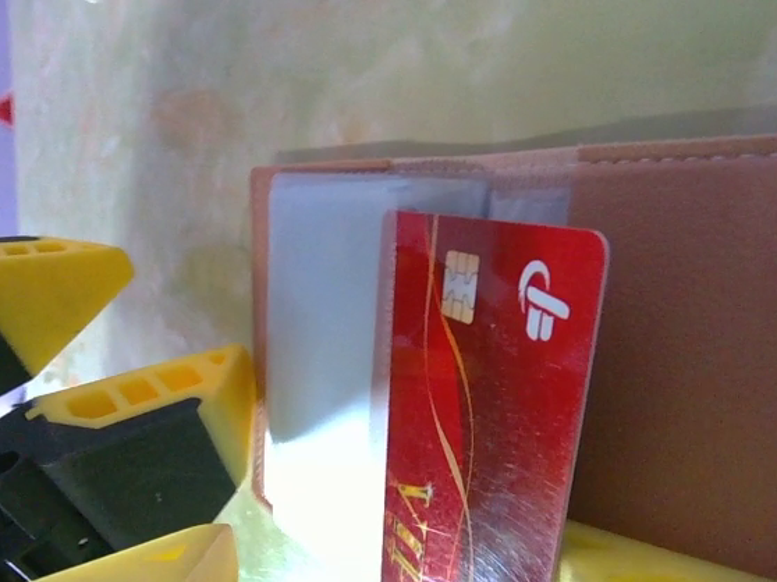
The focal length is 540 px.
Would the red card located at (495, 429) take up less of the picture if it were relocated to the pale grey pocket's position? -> Yes.
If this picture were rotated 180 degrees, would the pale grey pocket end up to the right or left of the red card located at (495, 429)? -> Right.
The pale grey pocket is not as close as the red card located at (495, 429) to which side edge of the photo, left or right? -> Right.
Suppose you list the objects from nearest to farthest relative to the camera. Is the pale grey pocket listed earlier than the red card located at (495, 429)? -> No.
